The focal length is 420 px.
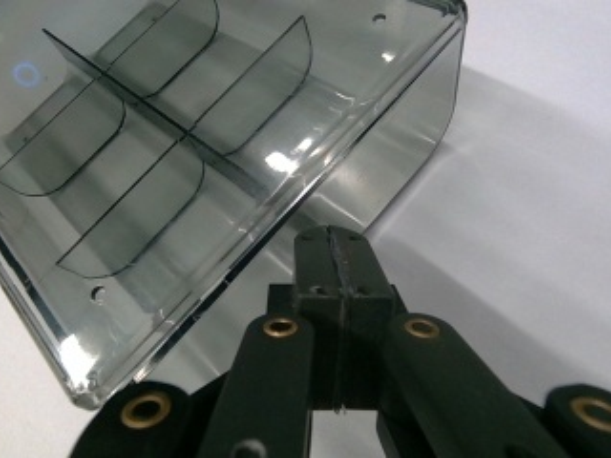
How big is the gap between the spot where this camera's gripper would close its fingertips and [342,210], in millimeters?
30

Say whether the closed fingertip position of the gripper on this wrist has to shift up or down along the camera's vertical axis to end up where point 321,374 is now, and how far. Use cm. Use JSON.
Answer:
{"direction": "down", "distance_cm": 1.8}

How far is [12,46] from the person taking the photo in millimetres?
192

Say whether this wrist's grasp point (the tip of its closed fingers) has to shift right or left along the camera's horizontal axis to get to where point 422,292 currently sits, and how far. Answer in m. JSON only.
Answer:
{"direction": "right", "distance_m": 0.032}

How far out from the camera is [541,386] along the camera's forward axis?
107mm

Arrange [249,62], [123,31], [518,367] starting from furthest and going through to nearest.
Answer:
[123,31] > [249,62] > [518,367]

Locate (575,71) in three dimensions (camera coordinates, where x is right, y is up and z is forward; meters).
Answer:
(0.090, 0.053, 0.143)

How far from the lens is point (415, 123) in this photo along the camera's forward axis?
142mm

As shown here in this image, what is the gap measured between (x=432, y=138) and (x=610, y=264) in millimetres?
63

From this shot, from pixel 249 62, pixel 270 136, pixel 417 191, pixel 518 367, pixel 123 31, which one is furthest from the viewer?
pixel 123 31

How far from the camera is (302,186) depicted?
0.104 m

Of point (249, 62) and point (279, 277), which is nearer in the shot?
point (279, 277)

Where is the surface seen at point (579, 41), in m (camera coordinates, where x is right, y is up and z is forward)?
(0.094, 0.065, 0.147)

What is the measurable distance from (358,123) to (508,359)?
7.5cm

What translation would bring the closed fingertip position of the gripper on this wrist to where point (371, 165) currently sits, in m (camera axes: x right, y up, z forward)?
(0.019, 0.030, 0.029)

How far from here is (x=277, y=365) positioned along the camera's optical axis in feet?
0.194

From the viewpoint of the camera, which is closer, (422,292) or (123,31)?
(422,292)

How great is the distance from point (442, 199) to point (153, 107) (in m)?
0.132

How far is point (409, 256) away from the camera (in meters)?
0.130

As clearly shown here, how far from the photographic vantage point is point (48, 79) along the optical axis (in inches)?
8.37

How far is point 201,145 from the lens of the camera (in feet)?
0.550

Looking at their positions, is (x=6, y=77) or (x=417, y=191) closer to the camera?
(x=417, y=191)

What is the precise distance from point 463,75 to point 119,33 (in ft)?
0.585

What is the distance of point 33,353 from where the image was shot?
0.149 m

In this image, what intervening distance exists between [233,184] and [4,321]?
10.8cm

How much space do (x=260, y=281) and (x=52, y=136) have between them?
0.473 ft

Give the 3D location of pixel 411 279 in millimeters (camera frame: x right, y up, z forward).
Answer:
(32, -15, 127)
